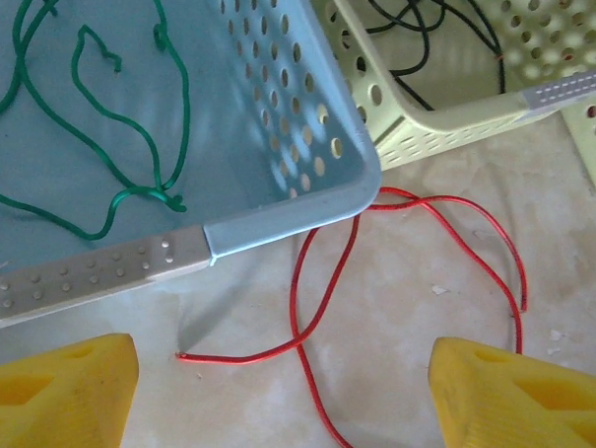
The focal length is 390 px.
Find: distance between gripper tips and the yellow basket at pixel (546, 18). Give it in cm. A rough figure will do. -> 32
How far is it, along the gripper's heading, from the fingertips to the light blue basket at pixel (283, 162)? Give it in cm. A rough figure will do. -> 11
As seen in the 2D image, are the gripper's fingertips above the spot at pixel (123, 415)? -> yes
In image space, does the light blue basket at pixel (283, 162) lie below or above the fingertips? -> above
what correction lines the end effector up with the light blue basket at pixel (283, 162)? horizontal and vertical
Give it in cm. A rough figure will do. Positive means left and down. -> [0, -1]
